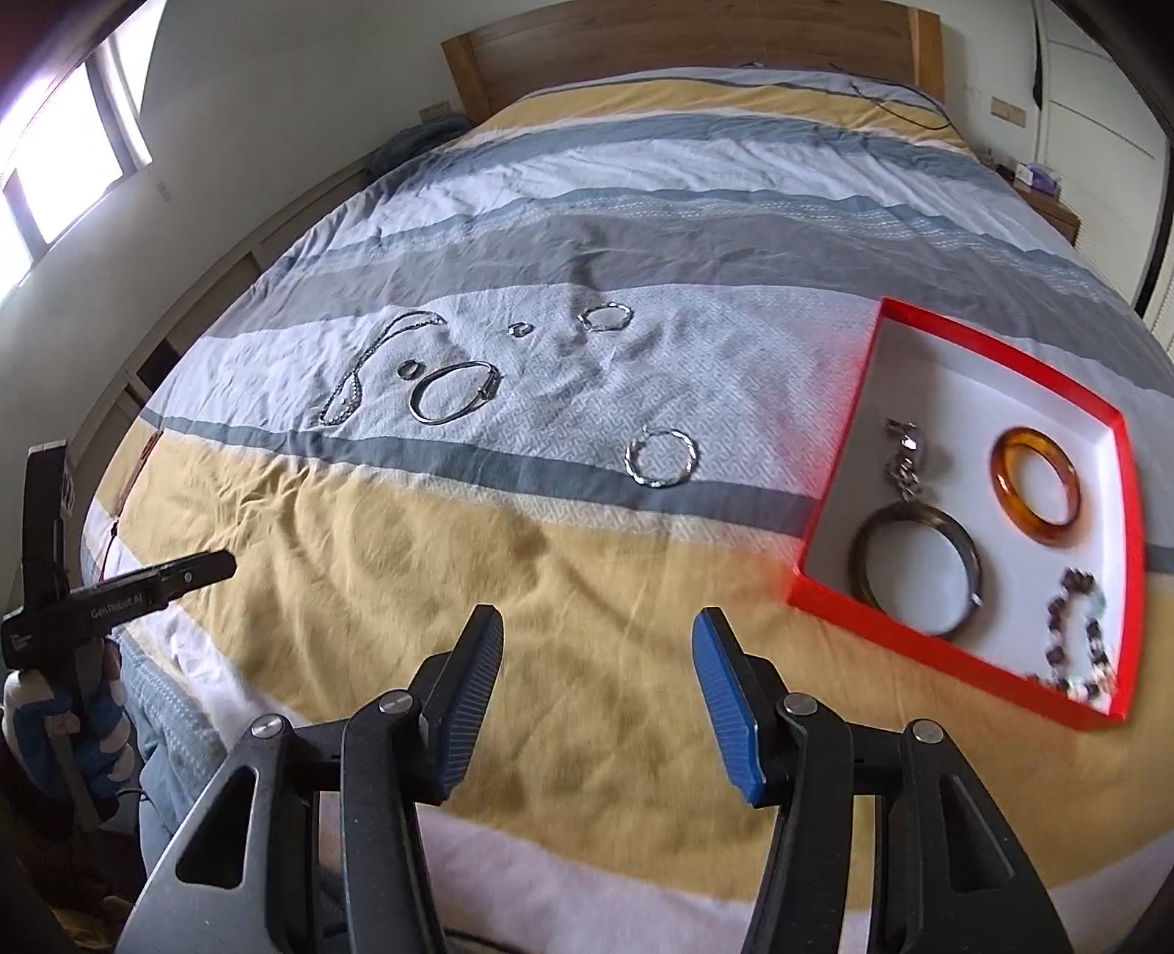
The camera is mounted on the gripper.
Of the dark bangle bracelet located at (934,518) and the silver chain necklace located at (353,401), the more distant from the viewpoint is the silver chain necklace.
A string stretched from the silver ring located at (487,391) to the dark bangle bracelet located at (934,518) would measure 28.6 cm.
